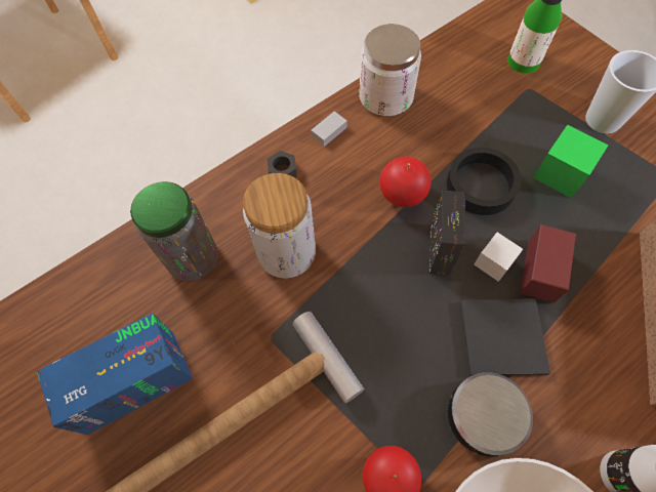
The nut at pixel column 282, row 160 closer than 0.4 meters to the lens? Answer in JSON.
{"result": false}
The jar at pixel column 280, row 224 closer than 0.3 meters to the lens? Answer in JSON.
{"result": false}
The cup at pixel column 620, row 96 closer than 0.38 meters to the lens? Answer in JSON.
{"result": false}
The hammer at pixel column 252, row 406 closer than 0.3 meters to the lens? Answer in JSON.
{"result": false}
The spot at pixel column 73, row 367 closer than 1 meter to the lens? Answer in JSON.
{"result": true}
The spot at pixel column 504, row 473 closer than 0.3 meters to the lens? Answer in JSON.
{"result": false}
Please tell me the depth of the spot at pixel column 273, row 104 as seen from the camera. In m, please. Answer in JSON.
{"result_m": 1.772}
